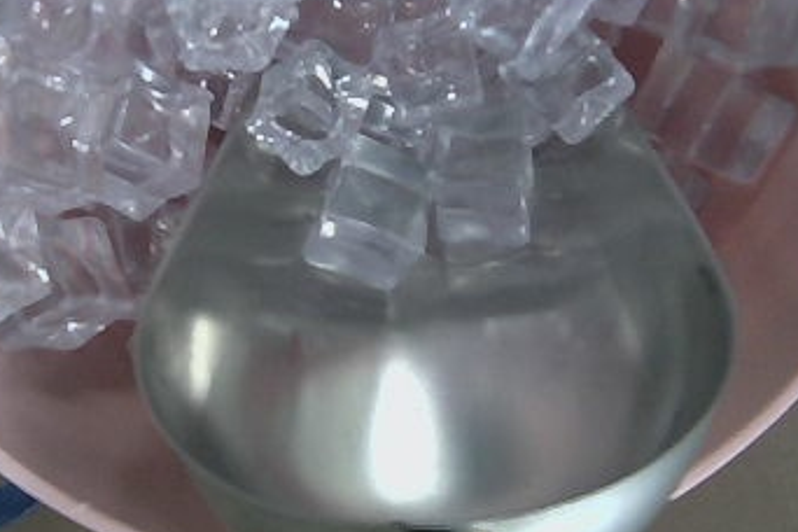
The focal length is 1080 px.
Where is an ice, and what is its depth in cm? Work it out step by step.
Pixel: (367, 239)
Opposite edges: (325, 196), (426, 234)
Size in the image = sqrt((426 - 325)^2 + (234 - 196)^2) = 108 px
True size: about 1.9 cm
Distance = focal length * true size / size in the image = 1080 * 1.9 / 108 = 19.0 cm
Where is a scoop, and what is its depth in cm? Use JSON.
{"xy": [439, 449], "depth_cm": 14.9}
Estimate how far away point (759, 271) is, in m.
0.220
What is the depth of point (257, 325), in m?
0.166
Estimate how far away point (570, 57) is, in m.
0.214
